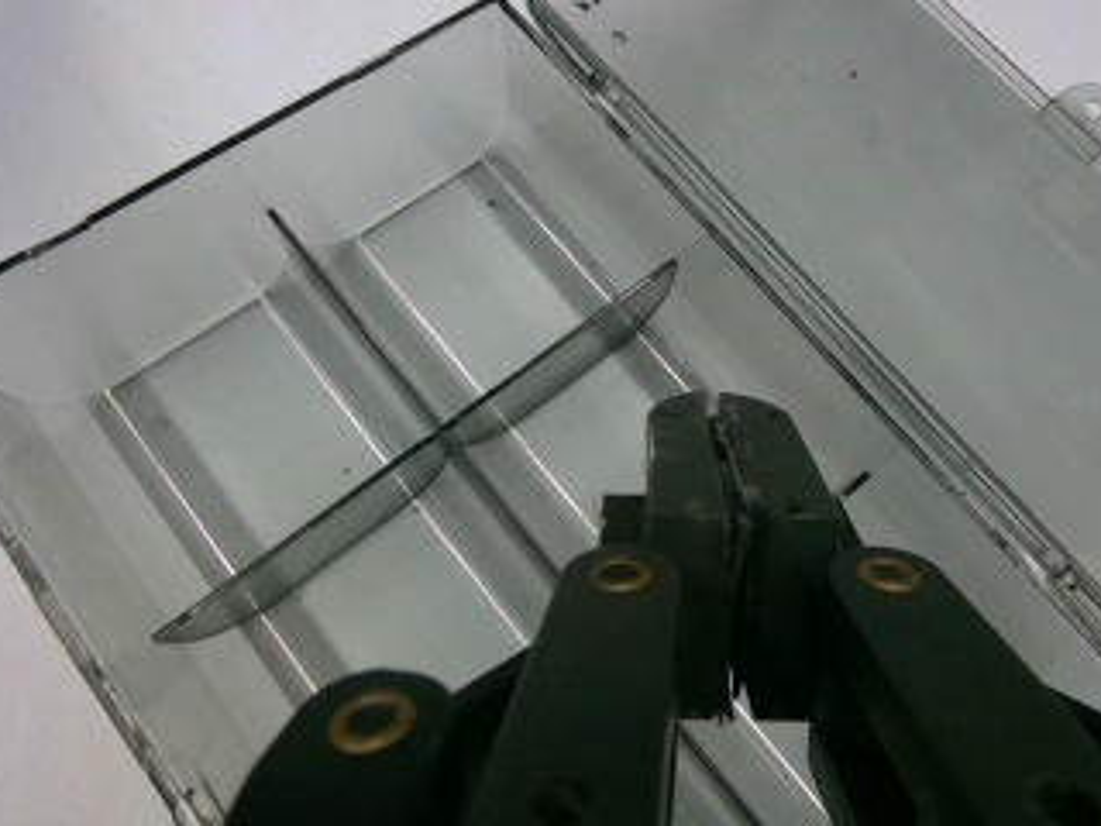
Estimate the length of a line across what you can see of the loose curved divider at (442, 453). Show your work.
Real size: about 11.9 cm
Opposite edges: (181, 642), (669, 289)
Apparent size = sqrt((669 - 181)^2 + (642 - 289)^2) = 602 px
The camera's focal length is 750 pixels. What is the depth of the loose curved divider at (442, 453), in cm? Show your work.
Distance from the camera = focal length * real size / apparent size = 750 * 11.9 / 602 = 14.8 cm
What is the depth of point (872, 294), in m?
0.189
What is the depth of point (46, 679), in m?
0.146
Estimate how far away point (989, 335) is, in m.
0.188
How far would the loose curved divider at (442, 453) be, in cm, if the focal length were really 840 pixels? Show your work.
Distance from the camera = focal length * real size / apparent size = 840 * 11.9 / 602 = 16.6 cm
